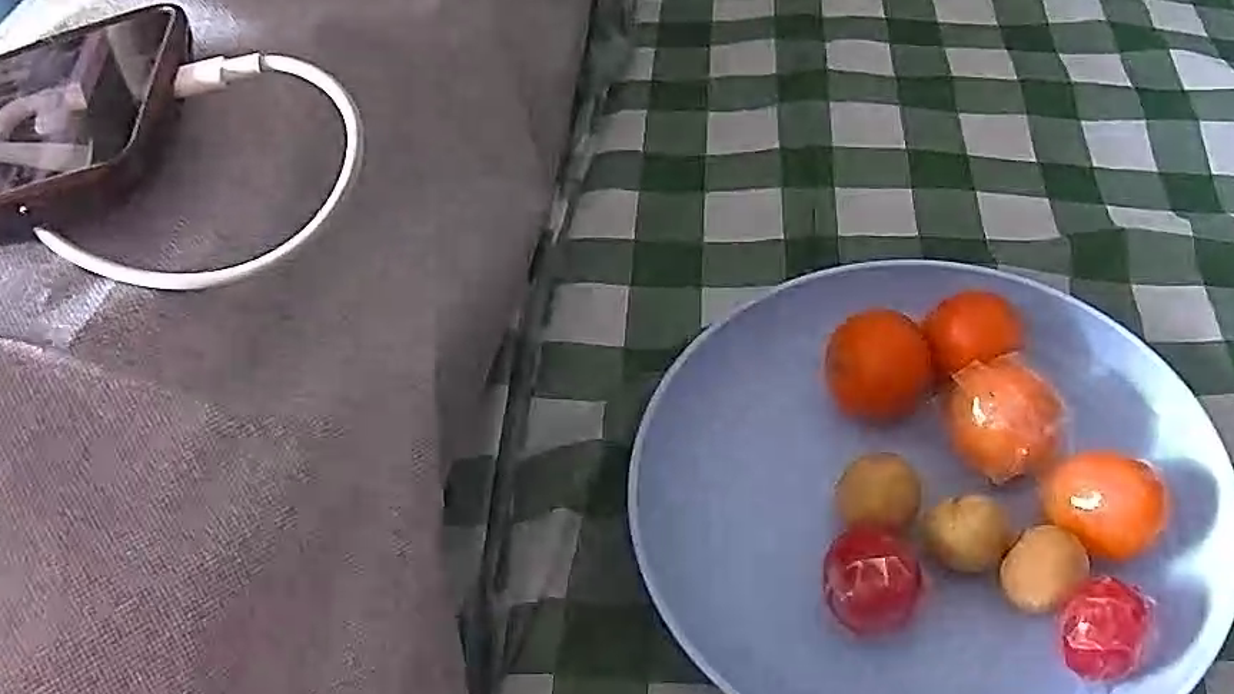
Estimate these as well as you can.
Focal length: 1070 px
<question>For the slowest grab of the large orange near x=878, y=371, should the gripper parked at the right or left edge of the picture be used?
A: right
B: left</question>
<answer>B: left</answer>
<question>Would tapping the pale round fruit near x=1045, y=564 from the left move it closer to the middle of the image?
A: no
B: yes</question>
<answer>A: no</answer>
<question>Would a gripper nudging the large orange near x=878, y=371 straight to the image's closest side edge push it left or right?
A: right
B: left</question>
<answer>A: right</answer>
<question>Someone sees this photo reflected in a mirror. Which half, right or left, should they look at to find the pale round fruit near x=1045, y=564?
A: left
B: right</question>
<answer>A: left</answer>
